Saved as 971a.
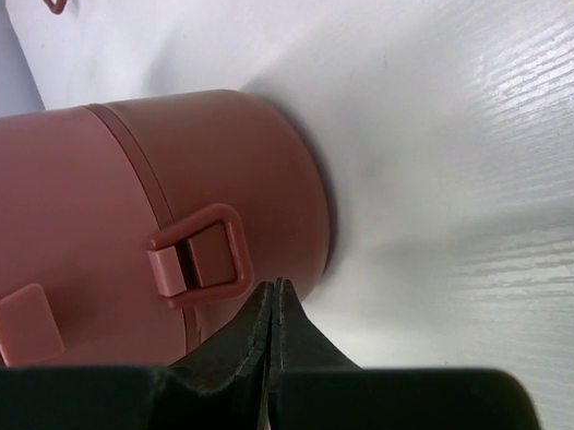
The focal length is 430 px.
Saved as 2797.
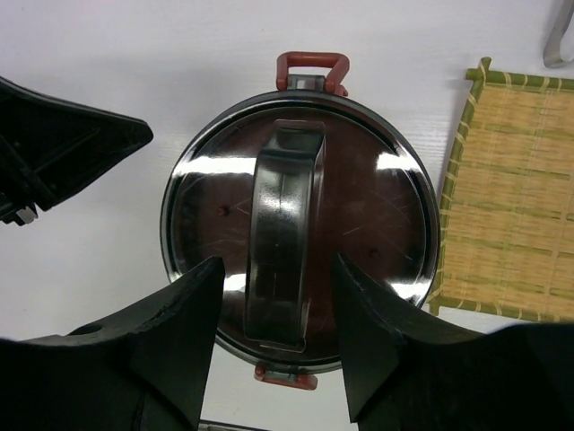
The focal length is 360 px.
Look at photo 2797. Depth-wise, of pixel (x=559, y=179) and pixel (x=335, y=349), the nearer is pixel (x=335, y=349).
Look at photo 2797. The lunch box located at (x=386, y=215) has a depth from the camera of 16.5 cm.
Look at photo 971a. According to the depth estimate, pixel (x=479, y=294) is 17.9 cm from the camera.
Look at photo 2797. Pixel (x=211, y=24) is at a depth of 34.6 cm.
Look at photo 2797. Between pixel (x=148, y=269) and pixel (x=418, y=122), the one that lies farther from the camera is pixel (x=148, y=269).
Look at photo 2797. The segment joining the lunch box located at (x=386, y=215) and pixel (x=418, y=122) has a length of 19.6 cm.
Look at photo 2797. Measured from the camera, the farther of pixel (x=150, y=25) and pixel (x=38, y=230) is pixel (x=38, y=230).
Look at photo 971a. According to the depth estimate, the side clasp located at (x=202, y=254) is 16.5 cm from the camera.
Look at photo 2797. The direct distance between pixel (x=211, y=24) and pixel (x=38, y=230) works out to 30.4 cm.
